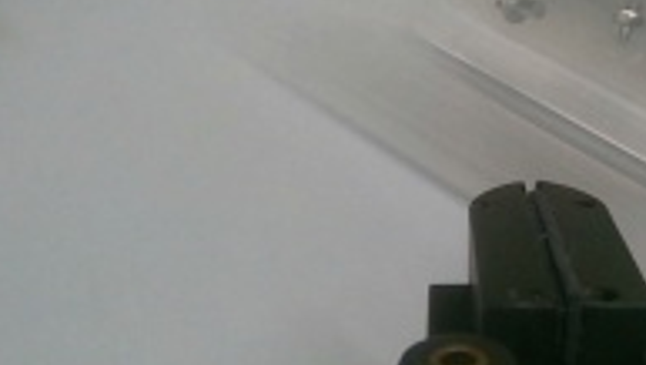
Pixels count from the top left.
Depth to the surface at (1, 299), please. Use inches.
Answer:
8.4
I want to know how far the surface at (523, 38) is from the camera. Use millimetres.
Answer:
215
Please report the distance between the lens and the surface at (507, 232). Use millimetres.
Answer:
94
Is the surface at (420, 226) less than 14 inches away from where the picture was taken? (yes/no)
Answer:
yes
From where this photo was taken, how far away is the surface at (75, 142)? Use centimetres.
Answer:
24.2
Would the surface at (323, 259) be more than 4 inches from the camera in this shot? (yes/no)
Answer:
yes
